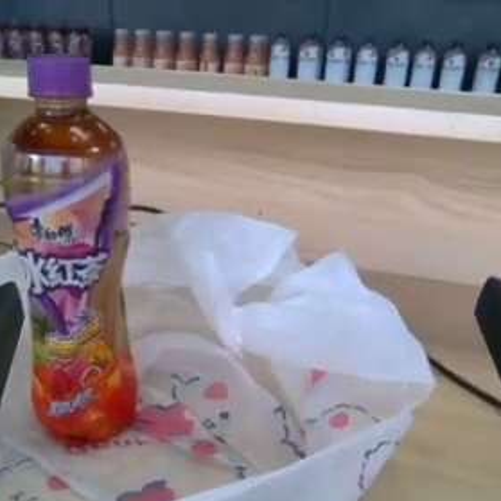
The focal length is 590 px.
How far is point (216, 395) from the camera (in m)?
0.406
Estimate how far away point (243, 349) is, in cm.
34.5
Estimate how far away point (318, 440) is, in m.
0.353
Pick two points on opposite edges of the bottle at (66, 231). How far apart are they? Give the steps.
Physical size ≈ 21.5 cm
Opposite edges: (61, 56), (74, 441)
Size in the image = √((74 - 61)² + (441 - 56)²) = 385 px
